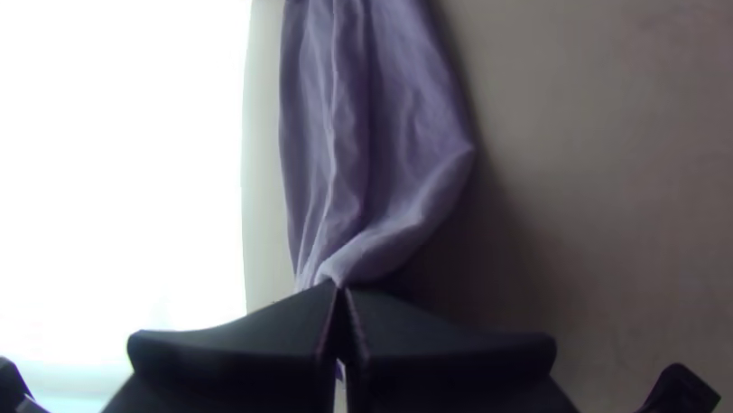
far object the spot at (470, 49) vs the spot at (283, 280): The spot at (283, 280)
estimated depth of the spot at (515, 302): 116 mm
the spot at (145, 125) camera distance: 531 mm
more distant of the spot at (463, 220) / the spot at (571, 47): The spot at (463, 220)
